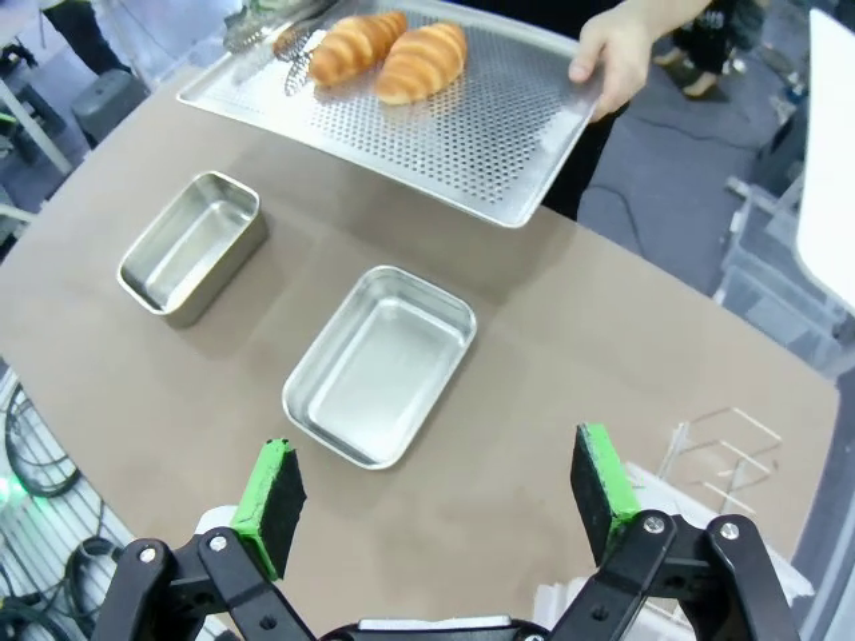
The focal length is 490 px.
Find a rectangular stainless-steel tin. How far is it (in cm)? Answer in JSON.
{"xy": [369, 379], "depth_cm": 50.2}
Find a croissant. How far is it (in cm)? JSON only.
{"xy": [425, 60], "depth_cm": 37.4}
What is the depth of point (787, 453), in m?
0.439
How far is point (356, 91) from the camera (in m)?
0.404
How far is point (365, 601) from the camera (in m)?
0.415
